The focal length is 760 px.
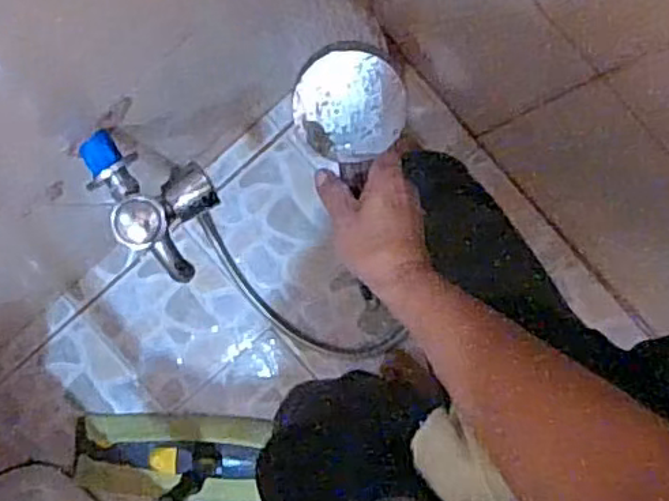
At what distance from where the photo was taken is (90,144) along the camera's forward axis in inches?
23.62

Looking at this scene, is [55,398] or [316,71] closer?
[316,71]

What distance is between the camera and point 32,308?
1.14m

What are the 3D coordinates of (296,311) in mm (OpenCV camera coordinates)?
(-56, 89, 1109)

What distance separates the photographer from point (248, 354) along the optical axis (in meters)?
1.12

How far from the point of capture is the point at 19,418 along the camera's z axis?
113.2 cm

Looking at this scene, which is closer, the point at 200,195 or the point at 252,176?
the point at 200,195

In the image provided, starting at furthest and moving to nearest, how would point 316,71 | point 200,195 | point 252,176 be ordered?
point 252,176, point 200,195, point 316,71

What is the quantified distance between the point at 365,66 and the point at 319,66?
30mm

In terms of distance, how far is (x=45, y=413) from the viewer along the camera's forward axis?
1.13 m

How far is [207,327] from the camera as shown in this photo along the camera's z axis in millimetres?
1116

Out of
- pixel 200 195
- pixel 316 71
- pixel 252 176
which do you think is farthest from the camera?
pixel 252 176

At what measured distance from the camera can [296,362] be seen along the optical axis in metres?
1.11

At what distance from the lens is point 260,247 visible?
1.10m

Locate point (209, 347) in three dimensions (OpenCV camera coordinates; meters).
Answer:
(-0.186, 0.145, 1.117)

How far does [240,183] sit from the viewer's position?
1085 millimetres

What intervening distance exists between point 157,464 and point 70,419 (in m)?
0.15

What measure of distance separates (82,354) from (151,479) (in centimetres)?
21.2

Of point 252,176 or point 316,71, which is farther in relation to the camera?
point 252,176

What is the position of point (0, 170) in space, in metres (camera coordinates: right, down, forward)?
(-0.473, -0.113, 1.047)

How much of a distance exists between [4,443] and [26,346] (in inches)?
5.90

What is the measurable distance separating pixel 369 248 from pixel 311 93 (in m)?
0.11

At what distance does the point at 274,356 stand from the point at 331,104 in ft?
2.20
